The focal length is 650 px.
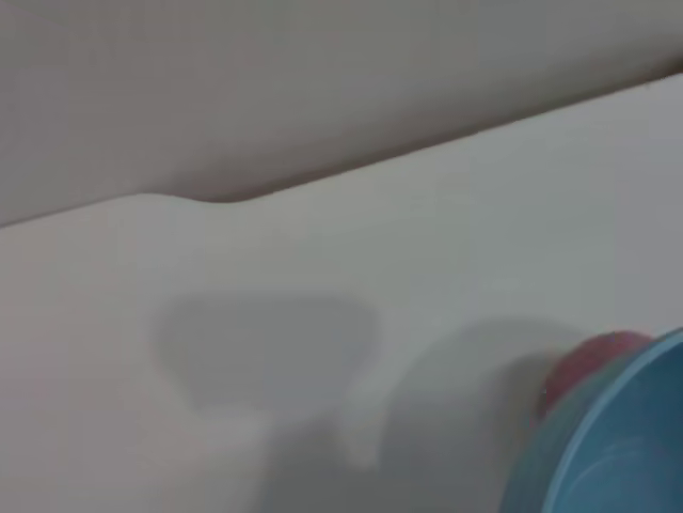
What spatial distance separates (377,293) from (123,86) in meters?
0.152

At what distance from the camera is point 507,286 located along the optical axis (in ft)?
1.092

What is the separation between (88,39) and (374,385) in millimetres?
190

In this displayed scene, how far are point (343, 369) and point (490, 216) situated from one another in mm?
121

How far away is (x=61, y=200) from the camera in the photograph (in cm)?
33.1

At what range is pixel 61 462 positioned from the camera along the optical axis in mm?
273

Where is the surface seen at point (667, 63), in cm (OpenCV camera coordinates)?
(23.1, -13.6, 45.6)

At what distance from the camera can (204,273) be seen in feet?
1.062

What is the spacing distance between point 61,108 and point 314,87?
12.1 centimetres

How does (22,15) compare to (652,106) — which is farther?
(652,106)

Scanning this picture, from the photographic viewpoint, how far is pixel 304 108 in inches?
13.54

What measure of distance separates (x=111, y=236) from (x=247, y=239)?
0.222 feet

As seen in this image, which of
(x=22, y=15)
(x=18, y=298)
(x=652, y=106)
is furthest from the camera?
(x=652, y=106)

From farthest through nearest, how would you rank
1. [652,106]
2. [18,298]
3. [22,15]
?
[652,106] → [18,298] → [22,15]

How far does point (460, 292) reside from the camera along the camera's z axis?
0.329 meters

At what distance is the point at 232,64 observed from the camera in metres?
0.300

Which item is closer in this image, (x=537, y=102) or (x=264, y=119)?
(x=264, y=119)

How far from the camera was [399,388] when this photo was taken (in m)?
0.301

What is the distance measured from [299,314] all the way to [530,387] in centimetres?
11.4

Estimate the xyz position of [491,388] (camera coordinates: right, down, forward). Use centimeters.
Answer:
(7.3, 6.0, 30.5)

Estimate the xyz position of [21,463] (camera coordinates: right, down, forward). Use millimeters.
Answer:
(-129, 85, 272)

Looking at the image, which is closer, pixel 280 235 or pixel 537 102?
pixel 280 235

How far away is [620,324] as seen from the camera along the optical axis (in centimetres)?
32.7
